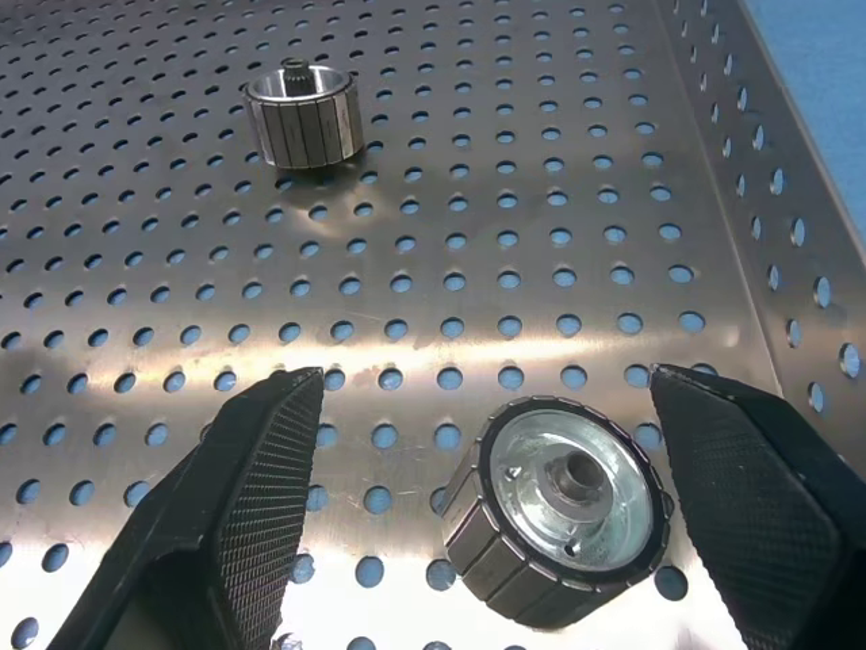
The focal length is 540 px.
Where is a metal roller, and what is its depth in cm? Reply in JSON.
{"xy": [302, 104], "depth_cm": 17.2}
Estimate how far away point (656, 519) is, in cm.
9.4
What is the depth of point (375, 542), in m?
0.13
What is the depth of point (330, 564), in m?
0.12
